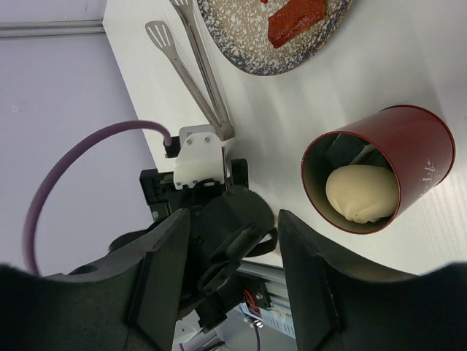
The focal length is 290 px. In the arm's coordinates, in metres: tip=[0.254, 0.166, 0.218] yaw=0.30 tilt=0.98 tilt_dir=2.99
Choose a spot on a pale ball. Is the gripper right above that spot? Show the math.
Pale ball: at (363, 193)
Going straight down, the gripper lands at: (374, 152)
Offset right in the picture ≈ 0.009 m (measured in the arm's xy plane; from this camera angle, the point appears left of the landing spot)
Offset up in the picture ≈ -0.024 m
Picture right, in the arm's axes = (cos(yaw), sin(yaw)) = (cos(0.30), sin(0.30)) = (0.955, 0.296)
Picture up, in the arm's axes = (-sin(yaw), cos(yaw)) = (-0.296, 0.955)
Move = offset right × picture right + offset up × picture up = 0.009 × (0.955, 0.296) + (-0.024) × (-0.296, 0.955) = (0.016, -0.020) m
Target = tip + move = (0.254, 0.166) + (0.016, -0.020) = (0.270, 0.146) m
Length of the move = √(0.016² + (-0.020)²) = 0.026 m
Lined up (within 0.02 m)? 0.026 ≥ 0.02, so no
